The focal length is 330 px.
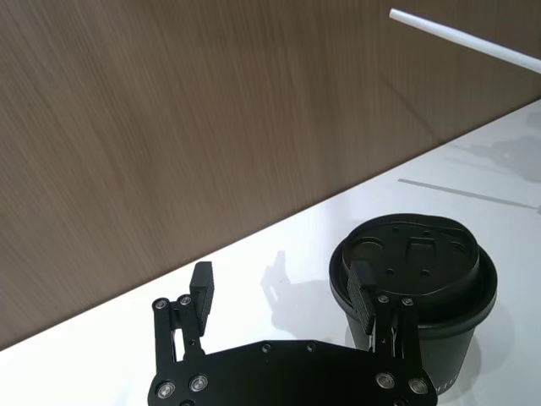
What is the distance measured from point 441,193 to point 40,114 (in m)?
0.447

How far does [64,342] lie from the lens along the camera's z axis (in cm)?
33.5

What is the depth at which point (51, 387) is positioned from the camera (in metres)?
0.293

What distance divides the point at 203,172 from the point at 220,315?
15.3cm

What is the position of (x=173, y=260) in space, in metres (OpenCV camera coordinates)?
(-0.116, 0.074, 0.394)

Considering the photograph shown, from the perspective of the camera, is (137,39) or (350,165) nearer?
(137,39)

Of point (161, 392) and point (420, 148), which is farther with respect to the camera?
point (420, 148)

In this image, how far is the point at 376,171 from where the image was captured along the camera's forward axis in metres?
0.491

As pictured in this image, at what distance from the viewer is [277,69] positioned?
1.207 ft

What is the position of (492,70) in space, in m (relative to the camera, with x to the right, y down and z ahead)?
(0.352, -0.203, 0.526)

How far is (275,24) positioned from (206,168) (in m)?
0.170

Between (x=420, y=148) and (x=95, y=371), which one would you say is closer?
(x=95, y=371)

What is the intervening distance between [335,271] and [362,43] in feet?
1.048

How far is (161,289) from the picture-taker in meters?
0.376

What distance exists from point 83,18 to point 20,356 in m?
0.327

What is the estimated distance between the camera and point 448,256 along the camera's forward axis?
188mm

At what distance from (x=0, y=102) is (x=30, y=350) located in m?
0.241

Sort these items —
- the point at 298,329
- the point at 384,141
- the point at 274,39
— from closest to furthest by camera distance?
the point at 298,329
the point at 274,39
the point at 384,141

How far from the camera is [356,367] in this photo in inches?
4.37

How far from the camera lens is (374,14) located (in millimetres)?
396

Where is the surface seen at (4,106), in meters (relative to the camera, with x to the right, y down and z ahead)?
(-0.223, -0.076, 0.276)

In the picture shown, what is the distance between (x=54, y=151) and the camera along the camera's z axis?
0.991 ft

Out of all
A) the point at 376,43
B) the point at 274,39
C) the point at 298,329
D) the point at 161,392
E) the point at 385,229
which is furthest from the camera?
the point at 376,43
